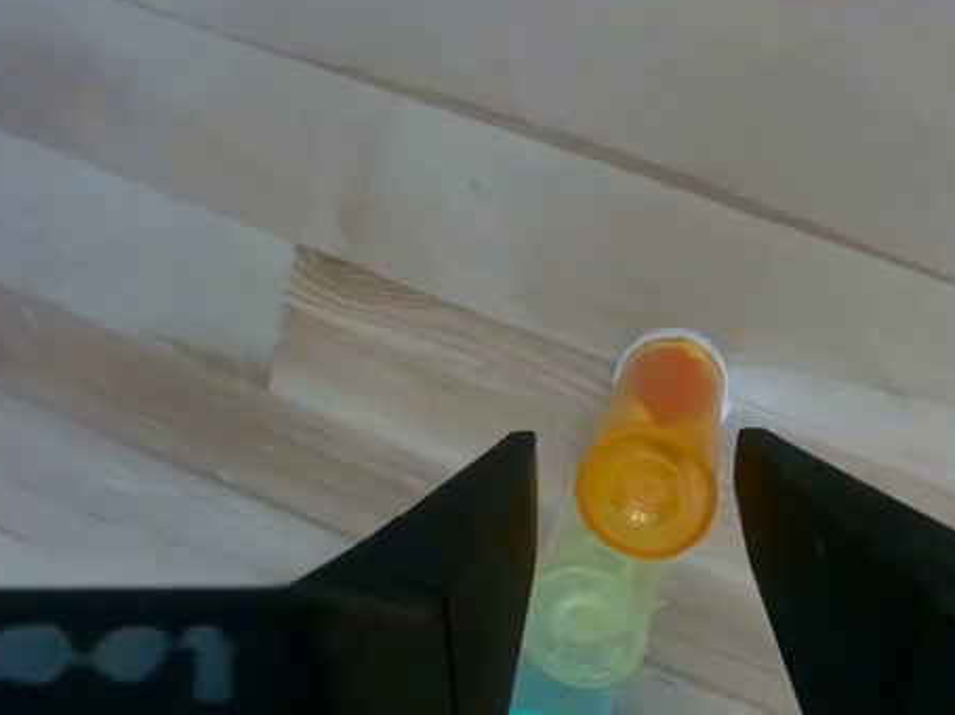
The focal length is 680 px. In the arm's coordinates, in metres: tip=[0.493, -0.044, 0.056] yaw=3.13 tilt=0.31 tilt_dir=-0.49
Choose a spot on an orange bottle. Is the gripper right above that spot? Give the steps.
Orange bottle: pixel (644, 480)
Spot straight below the gripper: (644, 462)
Offset right in the image ≈ 0.002 m
Offset up in the image ≈ 0.000 m
Image right, in the arm's axes = (cos(yaw), sin(yaw)) = (cos(3.13), sin(3.13)) = (-1.000, 0.012)
Image up, in the arm's axes = (-sin(yaw), cos(yaw)) = (-0.012, -1.000)
Move = offset right * image right + offset up * image up = 0.002 * (-1.000, 0.012) + 0.000 * (-0.012, -1.000) = (-0.002, 0.000) m
Goal = tip + move = (0.493, -0.044) + (-0.002, 0.000) = (0.491, -0.044) m
Length of the move = sqrt((-0.002)^2 + 0.000^2) = 0.002 m
Lined up (within 0.02 m)? 0.002 < 0.02, so yes
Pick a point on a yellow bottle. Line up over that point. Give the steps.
Yellow bottle: pixel (587, 615)
Spot straight below the gripper: (644, 462)
Offset right in the image ≈ -0.008 m
Offset up in the image ≈ -0.026 m
Image right, in the arm's axes = (cos(yaw), sin(yaw)) = (cos(3.13), sin(3.13)) = (-1.000, 0.012)
Image up, in the arm's axes = (-sin(yaw), cos(yaw)) = (-0.012, -1.000)
Move = offset right * image right + offset up * image up = -0.008 * (-1.000, 0.012) + (-0.026) * (-0.012, -1.000) = (0.008, 0.026) m
Goal = tip + move = (0.493, -0.044) + (0.008, 0.026) = (0.501, -0.018) m
Length of the move = sqrt(0.008^2 + 0.026^2) = 0.027 m
Lined up before the move (within 0.02 m)? 0.027 >= 0.02, so no
